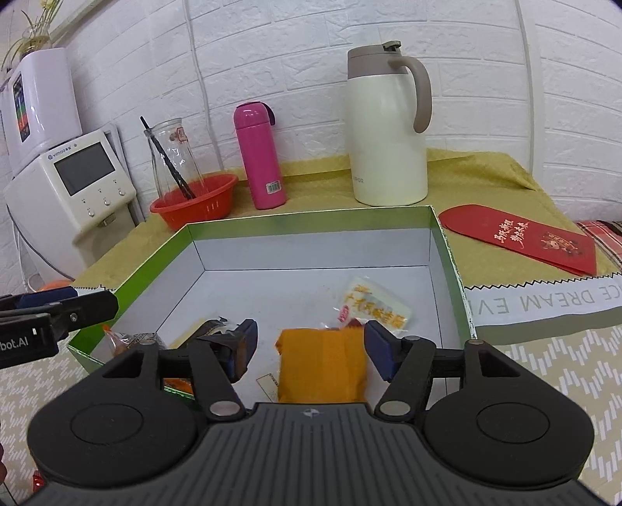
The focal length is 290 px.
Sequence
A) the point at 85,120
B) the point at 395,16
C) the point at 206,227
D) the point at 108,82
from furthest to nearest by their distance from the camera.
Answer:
the point at 85,120 > the point at 108,82 > the point at 395,16 > the point at 206,227

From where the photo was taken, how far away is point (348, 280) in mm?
293

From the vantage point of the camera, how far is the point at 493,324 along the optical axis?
0.204 m

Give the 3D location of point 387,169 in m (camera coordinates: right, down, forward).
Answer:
(0.115, -0.127, 0.423)

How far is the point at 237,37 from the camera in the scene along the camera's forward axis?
449mm

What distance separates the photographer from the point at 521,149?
448 millimetres

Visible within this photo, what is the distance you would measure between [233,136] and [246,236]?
35.1 centimetres

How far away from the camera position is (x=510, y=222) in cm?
33.0

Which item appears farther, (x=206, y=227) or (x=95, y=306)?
(x=206, y=227)

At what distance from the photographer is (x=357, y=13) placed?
1.283ft

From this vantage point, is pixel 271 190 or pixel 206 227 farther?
pixel 271 190

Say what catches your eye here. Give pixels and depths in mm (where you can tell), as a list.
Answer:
- dark wrapped snack [215, 331]
- orange snack pack [322, 363]
- red envelope [521, 237]: 297 mm
- cream jug [387, 132]: 395 mm
- green box [446, 249]: 195 mm

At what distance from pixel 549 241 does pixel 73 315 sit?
45.9cm

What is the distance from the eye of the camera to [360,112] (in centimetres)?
40.2

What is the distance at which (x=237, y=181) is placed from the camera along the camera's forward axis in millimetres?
532

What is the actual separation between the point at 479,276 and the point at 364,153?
262 mm

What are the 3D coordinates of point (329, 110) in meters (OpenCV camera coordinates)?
(0.032, -0.269, 0.505)

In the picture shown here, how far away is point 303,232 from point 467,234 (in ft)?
0.676
